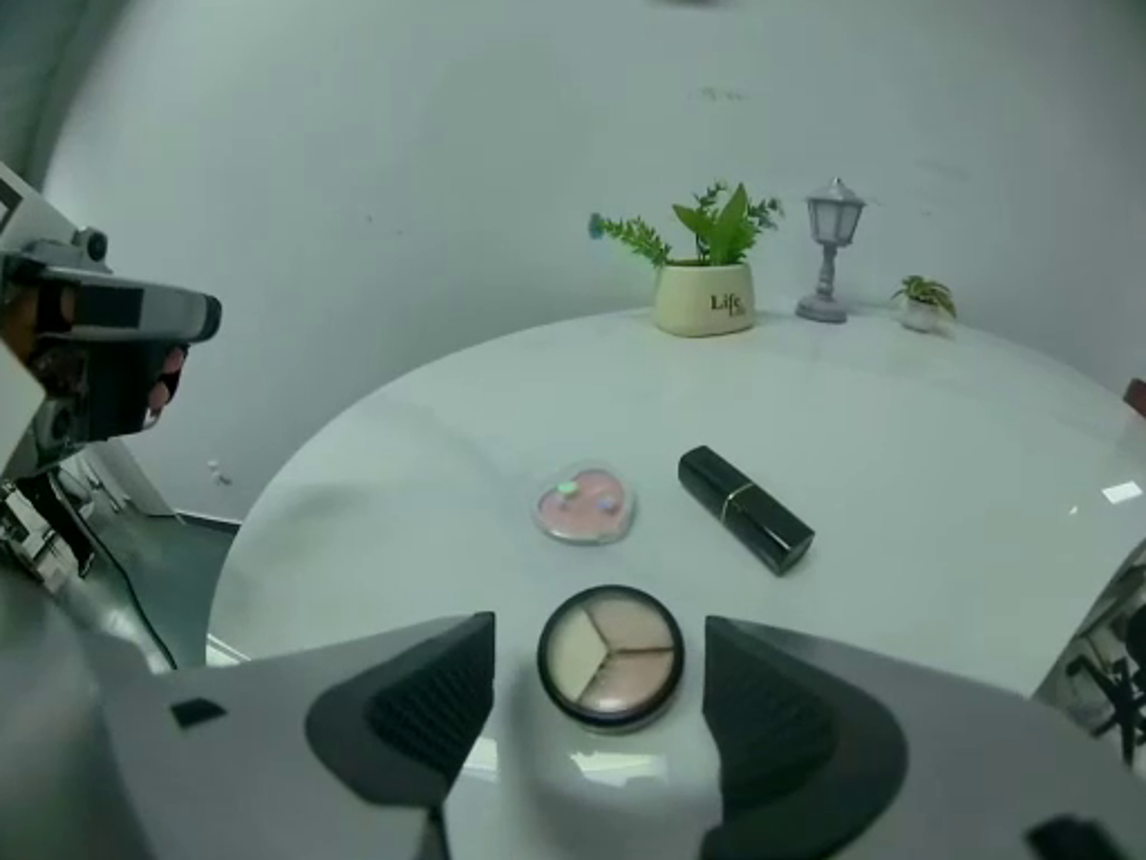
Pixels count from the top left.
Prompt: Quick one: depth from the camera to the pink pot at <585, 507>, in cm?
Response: 17.6

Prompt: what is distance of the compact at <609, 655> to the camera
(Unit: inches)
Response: 4.0

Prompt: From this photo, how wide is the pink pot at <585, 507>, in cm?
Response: 5.0

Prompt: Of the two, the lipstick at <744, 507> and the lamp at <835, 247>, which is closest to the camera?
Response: lipstick

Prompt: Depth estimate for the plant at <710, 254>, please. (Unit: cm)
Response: 35.2

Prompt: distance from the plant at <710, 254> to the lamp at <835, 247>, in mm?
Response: 190

